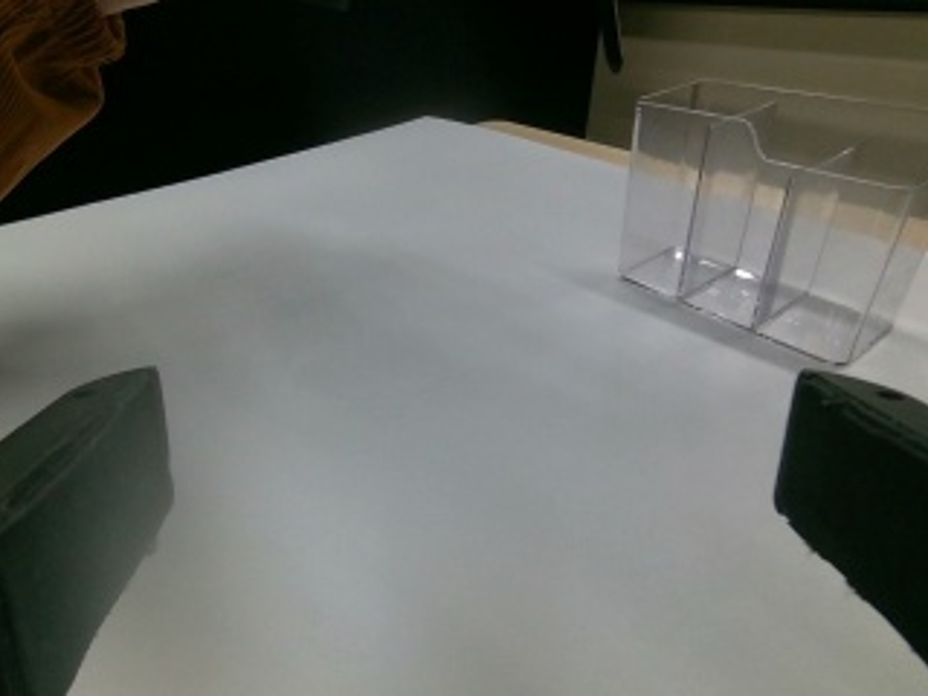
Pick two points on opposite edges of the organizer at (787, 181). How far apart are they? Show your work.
Real size ≈ 12.1 cm
Opposite edges: (777, 341), (809, 93)
Size in pixels = sqrt((809 - 777)^2 + (341 - 93)^2) = 250 px
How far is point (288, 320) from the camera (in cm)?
35.2
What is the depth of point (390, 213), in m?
0.473
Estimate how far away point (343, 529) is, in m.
0.228
